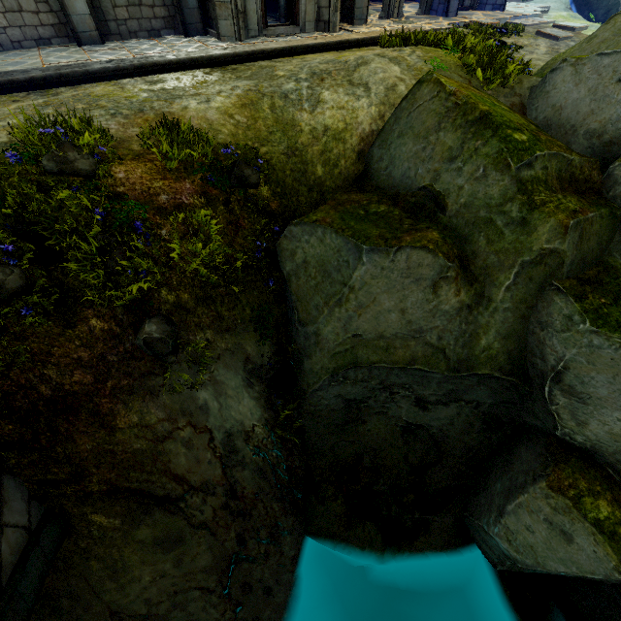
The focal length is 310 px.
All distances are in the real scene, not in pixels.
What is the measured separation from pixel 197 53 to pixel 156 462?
9.86 m

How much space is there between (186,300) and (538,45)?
15952 millimetres

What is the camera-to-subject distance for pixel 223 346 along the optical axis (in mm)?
5750

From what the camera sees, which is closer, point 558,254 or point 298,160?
point 558,254

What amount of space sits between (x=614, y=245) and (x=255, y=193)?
6.30 metres

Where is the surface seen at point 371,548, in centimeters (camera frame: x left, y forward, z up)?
(-153, 784, -601)

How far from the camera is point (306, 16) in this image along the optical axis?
35.3ft

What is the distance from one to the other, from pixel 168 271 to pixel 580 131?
25.9 ft

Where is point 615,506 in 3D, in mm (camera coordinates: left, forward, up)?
(-4626, 4707, -2964)

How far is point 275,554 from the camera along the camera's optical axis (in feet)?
23.0

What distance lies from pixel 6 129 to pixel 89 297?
3604mm

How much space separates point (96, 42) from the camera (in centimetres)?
932

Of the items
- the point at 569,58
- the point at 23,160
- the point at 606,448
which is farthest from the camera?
the point at 569,58

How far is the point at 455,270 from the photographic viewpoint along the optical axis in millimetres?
5219

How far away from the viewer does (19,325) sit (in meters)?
4.18

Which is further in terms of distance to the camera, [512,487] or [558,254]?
[512,487]

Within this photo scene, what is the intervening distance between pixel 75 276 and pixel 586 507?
28.0ft

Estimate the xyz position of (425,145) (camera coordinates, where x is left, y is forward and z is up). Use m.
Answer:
(-2.15, 5.81, 3.10)

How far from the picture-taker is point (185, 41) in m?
9.96

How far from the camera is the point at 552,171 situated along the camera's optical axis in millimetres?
5105

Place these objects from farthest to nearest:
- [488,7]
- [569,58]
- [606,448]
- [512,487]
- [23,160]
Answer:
[488,7] > [569,58] > [512,487] > [606,448] > [23,160]

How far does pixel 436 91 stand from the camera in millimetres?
5711

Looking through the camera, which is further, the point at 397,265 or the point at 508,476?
the point at 508,476
